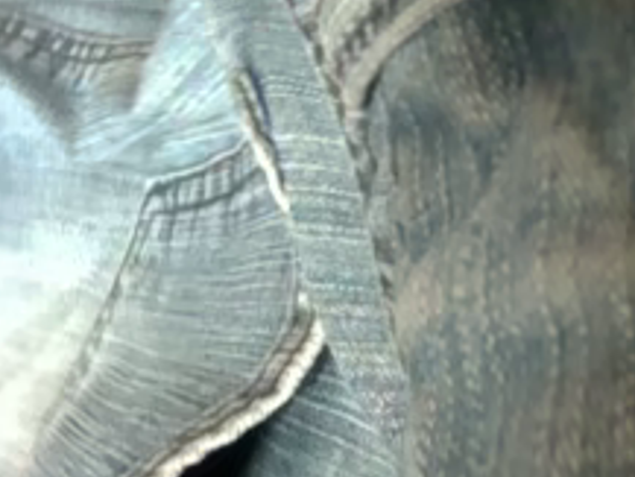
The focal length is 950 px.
Depth to point <39, 390>, please.
Options: 28.8 cm | 52.2 cm

28.8 cm

How far is point <27, 387> from where the picture was taken?
Options: 14.3 cm | 7.0 cm | 29.1 cm

29.1 cm

What distance separates point <98, 92> from the camera?
Options: 26.0 cm | 11.8 cm | 7.9 cm | 17.5 cm

26.0 cm

Tell me the distance from the viewpoint to point <86, 212>.
Options: 26.8 cm | 49.8 cm | 92.8 cm

26.8 cm

How far off is point <10, 54> from whoever took this picture?
Options: 7.1 cm | 14.0 cm | 3.6 cm | 27.6 cm

27.6 cm

